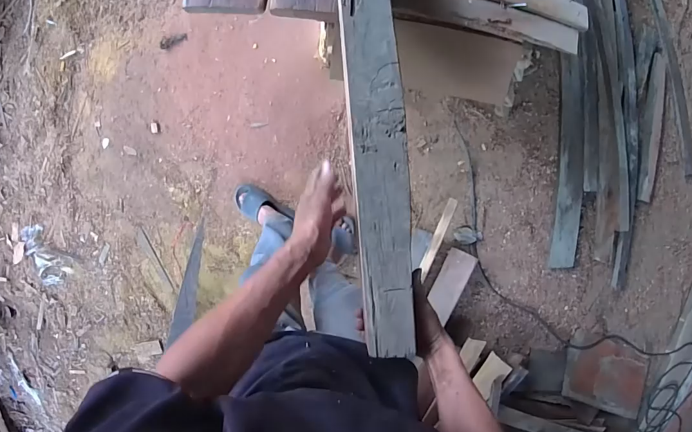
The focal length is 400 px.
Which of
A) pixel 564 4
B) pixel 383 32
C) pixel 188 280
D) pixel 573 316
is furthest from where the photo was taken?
pixel 573 316

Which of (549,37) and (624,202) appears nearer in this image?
(549,37)

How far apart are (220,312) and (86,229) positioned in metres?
1.277

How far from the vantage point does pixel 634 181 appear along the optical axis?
132.2 centimetres

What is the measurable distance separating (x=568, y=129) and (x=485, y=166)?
1.325 ft

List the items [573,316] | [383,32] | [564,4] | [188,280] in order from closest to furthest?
[383,32]
[564,4]
[188,280]
[573,316]

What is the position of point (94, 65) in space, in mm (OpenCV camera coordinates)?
(-1002, -609, 1265)

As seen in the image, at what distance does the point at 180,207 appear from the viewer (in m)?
1.347

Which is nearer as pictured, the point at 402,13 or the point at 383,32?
the point at 383,32

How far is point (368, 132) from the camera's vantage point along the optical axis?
52.1cm

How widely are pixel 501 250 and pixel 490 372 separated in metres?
0.467

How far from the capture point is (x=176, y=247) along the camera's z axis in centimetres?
138.8

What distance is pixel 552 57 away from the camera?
1309mm

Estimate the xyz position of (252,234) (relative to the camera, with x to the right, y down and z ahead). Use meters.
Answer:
(-0.327, 0.065, 1.367)

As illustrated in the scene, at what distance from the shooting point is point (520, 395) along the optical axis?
145.3 cm

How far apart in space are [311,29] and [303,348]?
1.052m

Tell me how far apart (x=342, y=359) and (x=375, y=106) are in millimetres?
365

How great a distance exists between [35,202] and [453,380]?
172.2 cm

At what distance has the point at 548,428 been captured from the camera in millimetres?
1371

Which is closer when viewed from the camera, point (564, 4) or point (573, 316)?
point (564, 4)

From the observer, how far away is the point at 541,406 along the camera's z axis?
57.82 inches

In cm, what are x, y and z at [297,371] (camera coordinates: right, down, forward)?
(-6.9, 22.0, 52.7)

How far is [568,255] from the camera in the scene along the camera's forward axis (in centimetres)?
142.8
